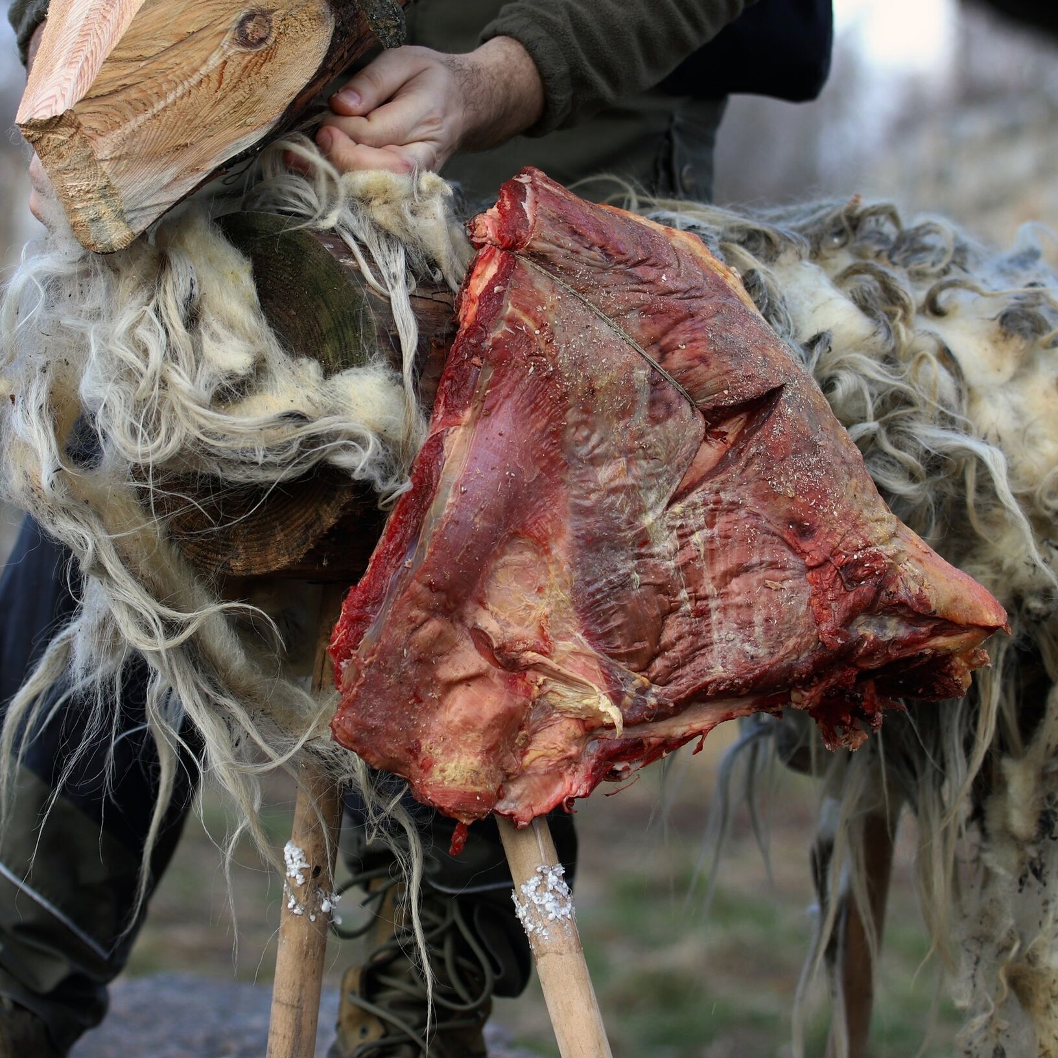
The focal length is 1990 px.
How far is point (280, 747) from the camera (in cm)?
132.4
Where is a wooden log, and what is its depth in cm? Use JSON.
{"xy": [188, 41], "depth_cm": 122.7}
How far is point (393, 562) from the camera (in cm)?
120.7
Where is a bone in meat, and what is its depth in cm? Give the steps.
Location: (627, 531)
Opposite edges: (477, 817), (741, 288)
Size in the image = √((741 - 477)² + (817 - 288)²) = 591 px
Real size ≈ 35.9 cm
Depth = focal length × real size / size in the image = 1990 × 35.9 / 591 = 120.9 cm
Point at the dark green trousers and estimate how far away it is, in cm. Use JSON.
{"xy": [92, 830], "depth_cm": 156.2}
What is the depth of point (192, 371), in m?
1.248
